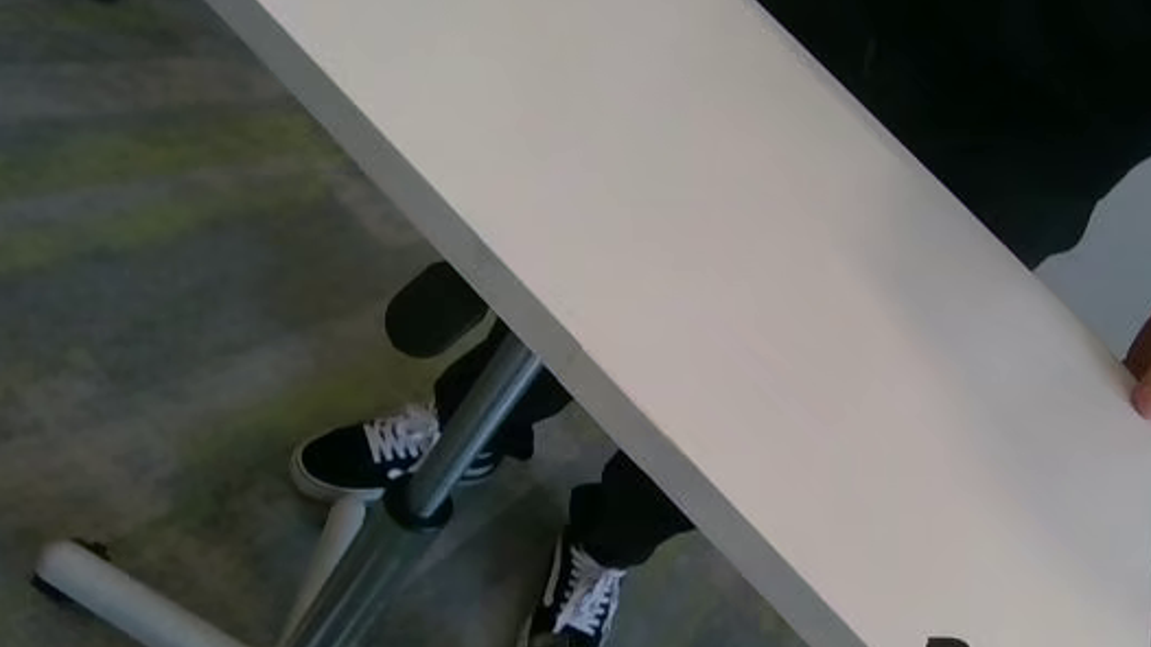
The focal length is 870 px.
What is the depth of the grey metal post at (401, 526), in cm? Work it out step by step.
Real span ≈ 4.6 cm
Edge pixels: (374, 507), (428, 544)
Span in pixels = √((428 - 374)² + (544 - 507)²) = 65 px
Distance from the camera = focal length · real span / span in pixels = 870 · 4.6 / 65 = 61.6 cm
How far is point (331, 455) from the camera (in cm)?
106.0
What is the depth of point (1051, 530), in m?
0.35
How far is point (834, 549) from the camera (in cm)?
26.0
